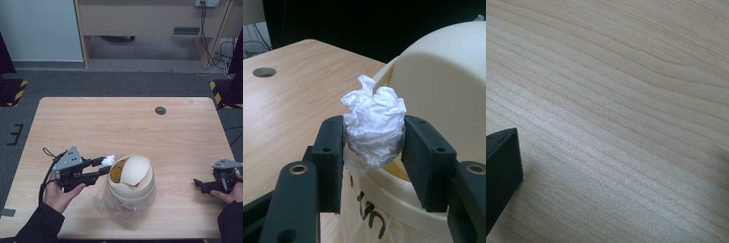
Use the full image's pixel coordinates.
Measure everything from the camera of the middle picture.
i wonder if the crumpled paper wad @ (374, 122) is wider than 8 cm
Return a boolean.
false
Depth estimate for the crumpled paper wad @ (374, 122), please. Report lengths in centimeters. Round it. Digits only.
10
